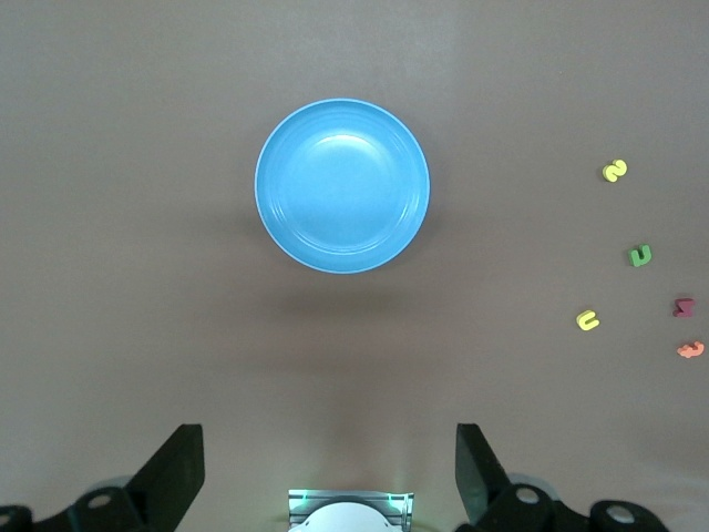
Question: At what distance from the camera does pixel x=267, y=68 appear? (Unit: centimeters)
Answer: About 46.5 centimeters.

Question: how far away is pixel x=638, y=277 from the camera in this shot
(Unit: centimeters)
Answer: It's 55.3 centimeters away.

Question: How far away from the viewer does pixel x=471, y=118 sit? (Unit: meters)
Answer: Approximately 0.485 meters.

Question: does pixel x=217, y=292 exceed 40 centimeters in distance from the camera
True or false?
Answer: True.

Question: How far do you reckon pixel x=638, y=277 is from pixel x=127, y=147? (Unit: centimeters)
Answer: Around 64.9 centimeters, point to point.

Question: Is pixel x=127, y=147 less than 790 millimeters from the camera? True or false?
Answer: True.

